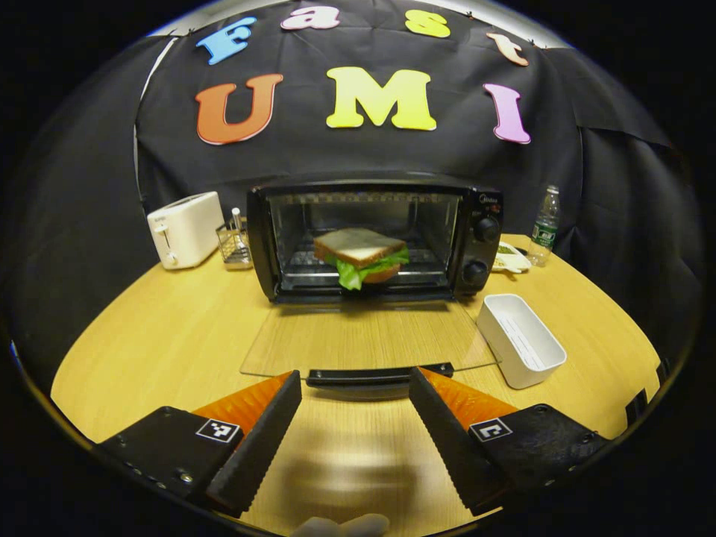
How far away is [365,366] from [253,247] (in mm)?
217

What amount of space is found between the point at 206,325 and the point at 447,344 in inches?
13.28

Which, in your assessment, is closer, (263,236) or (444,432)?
(444,432)

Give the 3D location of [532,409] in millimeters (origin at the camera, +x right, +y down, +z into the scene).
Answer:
(75, 68, 63)

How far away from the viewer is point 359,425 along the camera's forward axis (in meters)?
0.176

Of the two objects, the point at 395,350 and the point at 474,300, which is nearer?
the point at 395,350

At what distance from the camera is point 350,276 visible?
0.970 feet

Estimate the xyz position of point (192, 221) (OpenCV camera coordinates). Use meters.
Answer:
(-0.356, -0.117, 0.415)

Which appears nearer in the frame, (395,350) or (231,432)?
(231,432)

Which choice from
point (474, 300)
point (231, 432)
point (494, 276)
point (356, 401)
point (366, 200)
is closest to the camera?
point (231, 432)

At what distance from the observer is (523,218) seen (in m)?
0.705

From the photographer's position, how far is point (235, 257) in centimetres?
44.0

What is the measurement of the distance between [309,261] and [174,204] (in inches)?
16.80

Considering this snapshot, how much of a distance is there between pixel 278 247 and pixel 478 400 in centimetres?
29.9

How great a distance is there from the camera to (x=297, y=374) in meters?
0.137

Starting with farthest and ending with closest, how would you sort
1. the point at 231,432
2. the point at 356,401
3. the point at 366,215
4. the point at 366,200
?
the point at 366,215
the point at 366,200
the point at 356,401
the point at 231,432

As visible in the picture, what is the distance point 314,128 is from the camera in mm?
574

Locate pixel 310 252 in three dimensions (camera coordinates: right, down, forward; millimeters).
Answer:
(-78, -30, 385)

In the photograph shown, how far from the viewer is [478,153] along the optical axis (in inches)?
23.83

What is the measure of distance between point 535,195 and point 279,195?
87.0 cm

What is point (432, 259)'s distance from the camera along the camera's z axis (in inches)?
14.28

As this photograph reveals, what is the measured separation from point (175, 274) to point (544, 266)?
850 mm

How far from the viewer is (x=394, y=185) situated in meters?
0.254
